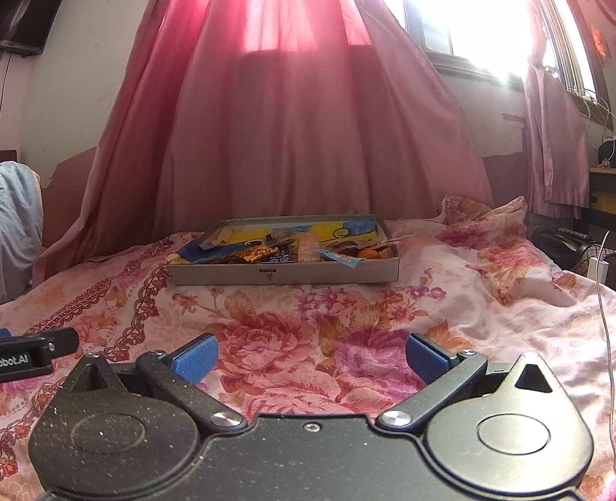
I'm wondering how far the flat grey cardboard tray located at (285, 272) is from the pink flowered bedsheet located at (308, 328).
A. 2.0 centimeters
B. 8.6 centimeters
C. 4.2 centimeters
B

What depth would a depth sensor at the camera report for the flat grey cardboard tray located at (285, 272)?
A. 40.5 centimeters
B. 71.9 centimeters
A

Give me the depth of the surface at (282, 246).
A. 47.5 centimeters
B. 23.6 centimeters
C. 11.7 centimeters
A

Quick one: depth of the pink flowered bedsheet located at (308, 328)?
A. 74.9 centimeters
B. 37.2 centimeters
B

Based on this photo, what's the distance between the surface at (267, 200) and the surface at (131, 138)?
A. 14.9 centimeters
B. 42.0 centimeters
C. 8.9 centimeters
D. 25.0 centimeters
B

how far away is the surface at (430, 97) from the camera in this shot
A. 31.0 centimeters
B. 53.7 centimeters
B

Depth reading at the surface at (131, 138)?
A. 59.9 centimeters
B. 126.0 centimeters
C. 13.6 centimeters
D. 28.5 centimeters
A

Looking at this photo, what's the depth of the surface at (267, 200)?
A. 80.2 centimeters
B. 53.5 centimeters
A

